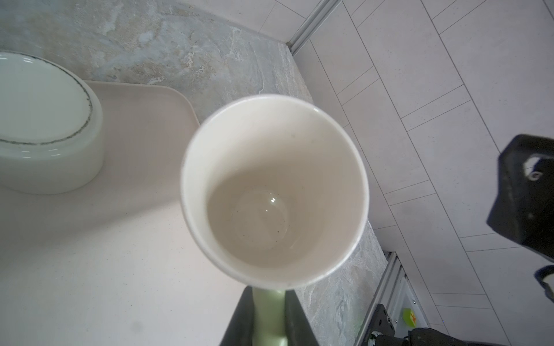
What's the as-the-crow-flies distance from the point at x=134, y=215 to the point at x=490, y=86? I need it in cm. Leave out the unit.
70.7
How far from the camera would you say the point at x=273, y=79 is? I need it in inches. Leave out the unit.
20.0
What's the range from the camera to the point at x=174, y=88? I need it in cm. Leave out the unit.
31.5
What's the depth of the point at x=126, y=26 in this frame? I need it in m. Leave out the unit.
0.297
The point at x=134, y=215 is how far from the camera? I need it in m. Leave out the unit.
0.224
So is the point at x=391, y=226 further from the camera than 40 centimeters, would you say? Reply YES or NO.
YES
